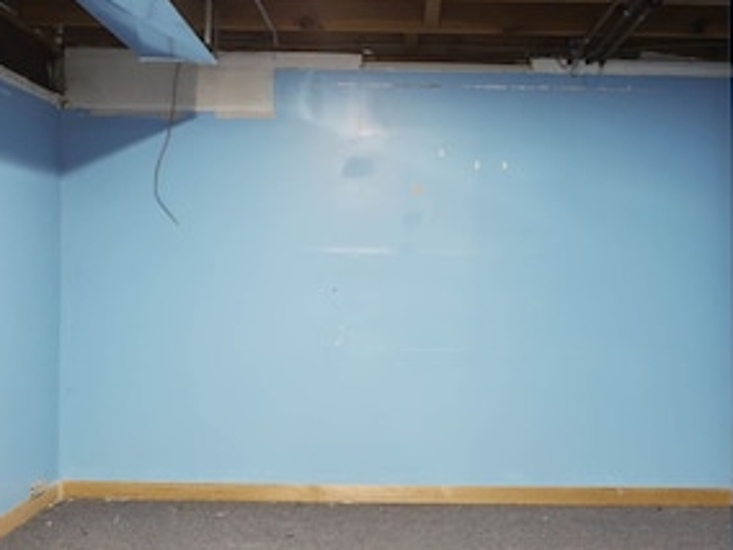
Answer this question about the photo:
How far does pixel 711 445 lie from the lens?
3.51m

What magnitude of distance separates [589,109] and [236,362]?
2.19 metres

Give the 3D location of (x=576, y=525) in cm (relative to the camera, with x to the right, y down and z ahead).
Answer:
(97, 115, 324)

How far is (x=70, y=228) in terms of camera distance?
3705 mm

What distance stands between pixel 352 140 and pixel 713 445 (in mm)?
2372

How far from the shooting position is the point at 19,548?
2994mm

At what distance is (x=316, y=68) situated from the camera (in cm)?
361

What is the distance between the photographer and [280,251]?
362 cm

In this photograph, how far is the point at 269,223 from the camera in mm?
3628

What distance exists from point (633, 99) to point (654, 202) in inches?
20.9

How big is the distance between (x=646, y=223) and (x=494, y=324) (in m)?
0.92

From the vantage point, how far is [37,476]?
11.4ft

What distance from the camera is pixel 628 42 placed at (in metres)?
3.40

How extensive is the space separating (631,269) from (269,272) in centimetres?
181

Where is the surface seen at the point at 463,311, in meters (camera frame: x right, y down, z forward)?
(0.49, 0.18, 3.57)

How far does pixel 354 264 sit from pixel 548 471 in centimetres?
141

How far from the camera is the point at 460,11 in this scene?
3161 mm

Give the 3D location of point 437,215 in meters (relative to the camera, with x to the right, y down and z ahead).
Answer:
(0.36, -0.30, 3.58)
